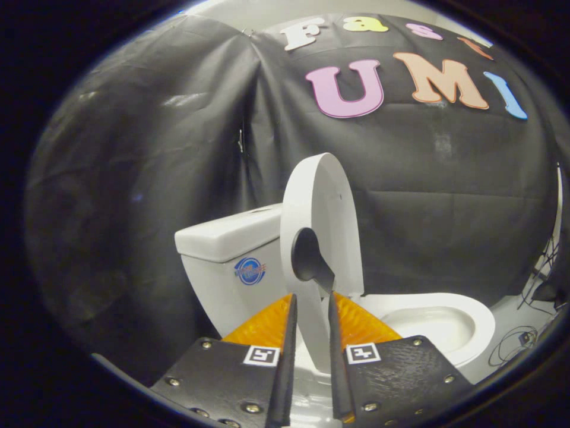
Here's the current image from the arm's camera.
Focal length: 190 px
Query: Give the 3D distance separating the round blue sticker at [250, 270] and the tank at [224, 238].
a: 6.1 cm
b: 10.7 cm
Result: a
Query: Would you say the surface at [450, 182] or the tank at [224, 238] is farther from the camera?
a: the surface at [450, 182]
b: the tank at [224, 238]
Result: a
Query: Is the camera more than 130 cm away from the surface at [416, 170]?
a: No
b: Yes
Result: a
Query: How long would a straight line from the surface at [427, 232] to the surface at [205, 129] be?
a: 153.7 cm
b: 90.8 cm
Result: b
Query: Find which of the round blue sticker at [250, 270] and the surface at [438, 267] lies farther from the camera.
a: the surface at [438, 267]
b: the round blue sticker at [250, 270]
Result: a
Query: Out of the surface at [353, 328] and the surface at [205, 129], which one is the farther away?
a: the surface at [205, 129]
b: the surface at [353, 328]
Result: a
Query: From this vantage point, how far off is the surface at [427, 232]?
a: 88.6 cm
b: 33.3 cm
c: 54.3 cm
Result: c
